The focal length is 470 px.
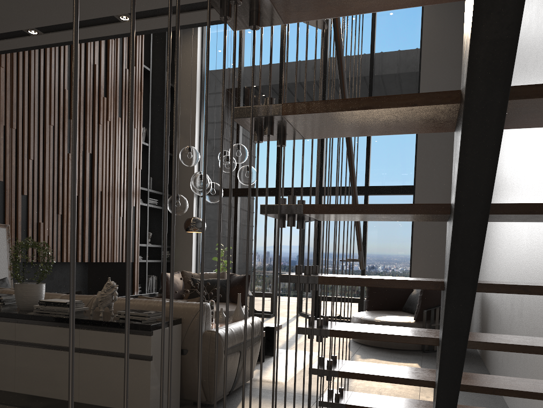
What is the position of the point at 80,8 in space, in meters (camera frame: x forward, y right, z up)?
(3.09, -1.17, 1.18)

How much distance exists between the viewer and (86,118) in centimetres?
710

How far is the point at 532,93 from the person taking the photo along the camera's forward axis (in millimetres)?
1043

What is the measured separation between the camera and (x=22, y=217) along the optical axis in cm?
591

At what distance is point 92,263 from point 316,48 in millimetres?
6804

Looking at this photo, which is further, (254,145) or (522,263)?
(254,145)

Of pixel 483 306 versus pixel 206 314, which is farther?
pixel 483 306

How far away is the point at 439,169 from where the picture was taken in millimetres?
8173

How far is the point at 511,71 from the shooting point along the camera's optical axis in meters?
0.87

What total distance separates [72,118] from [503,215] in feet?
3.61

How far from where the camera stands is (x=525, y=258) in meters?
3.47

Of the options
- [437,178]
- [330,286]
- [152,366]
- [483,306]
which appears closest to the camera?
[152,366]

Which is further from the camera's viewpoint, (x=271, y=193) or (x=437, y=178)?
(x=271, y=193)

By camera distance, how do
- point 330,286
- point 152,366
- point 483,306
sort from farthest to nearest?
point 330,286 → point 483,306 → point 152,366

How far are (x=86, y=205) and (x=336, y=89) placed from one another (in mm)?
4999

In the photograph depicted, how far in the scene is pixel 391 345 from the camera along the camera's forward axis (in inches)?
234

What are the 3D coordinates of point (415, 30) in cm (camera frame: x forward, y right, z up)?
(887, 255, 301)

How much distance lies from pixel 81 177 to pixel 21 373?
4076 millimetres

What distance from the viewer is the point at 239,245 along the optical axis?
947 cm

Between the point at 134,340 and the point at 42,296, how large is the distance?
3.39 feet

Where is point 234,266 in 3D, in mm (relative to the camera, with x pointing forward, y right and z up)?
(9341, -748, -1241)

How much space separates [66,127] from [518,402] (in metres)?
6.28

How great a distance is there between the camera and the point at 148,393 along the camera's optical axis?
2.93m
